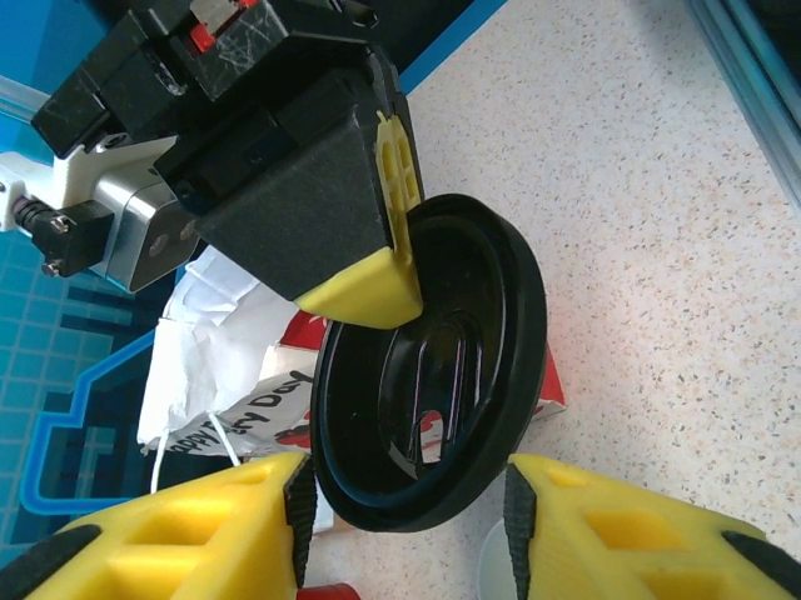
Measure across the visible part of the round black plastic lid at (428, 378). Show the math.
True span ≈ 8.6 cm
Opposite edges: (336, 511), (525, 242)
Span in the image = √((525 - 336)² + (511 - 242)²) = 329 px
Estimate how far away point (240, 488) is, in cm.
7.4
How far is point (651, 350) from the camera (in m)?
0.36
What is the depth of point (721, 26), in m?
0.37
